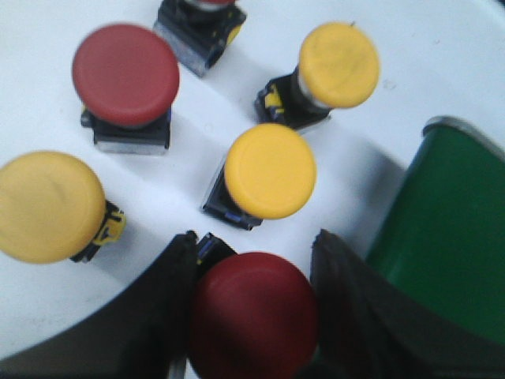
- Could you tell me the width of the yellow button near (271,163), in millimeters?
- 37 mm.
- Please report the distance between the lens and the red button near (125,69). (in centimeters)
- 14 cm.
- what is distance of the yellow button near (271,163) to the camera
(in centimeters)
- 15 cm.
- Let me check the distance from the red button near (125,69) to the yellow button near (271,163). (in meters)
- 0.07 m.
